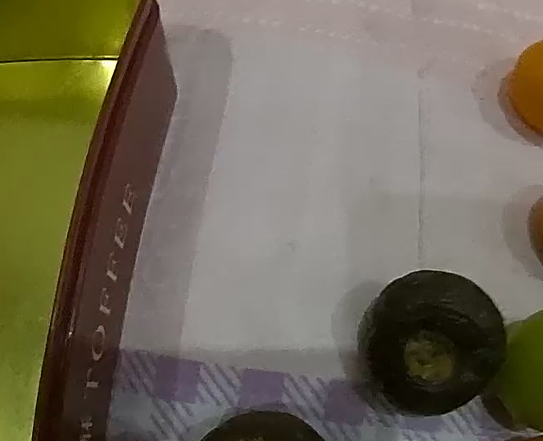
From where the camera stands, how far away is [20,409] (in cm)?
14.0

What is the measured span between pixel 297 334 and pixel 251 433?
0.037 m

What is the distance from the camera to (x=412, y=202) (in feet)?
0.546

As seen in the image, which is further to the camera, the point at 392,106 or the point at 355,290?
the point at 392,106

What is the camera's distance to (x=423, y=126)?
0.177 metres

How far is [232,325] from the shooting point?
151 millimetres

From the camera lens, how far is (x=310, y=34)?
0.191 meters

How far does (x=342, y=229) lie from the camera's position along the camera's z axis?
16.2 cm

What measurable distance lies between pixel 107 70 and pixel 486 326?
0.515 ft

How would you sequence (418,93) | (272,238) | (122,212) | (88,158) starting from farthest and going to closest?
(418,93) → (272,238) → (122,212) → (88,158)

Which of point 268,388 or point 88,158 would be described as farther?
point 268,388

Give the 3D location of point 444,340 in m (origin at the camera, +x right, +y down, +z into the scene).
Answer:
(0.046, 0.031, 0.126)

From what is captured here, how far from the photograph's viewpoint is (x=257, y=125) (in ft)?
0.574

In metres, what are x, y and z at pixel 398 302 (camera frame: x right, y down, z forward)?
(0.034, 0.021, 0.130)

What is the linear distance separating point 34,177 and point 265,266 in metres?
0.089

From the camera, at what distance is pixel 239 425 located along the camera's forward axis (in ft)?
0.410

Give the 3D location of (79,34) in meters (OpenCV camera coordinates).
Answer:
(-0.068, -0.070, 0.166)

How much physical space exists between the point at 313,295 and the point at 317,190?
0.116 ft

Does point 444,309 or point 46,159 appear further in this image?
point 46,159

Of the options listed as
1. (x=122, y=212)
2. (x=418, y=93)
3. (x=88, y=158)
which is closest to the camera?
(x=88, y=158)

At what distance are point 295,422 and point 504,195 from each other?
110mm

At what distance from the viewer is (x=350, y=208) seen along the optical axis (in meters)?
0.165

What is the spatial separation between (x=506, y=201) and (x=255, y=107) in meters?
0.095
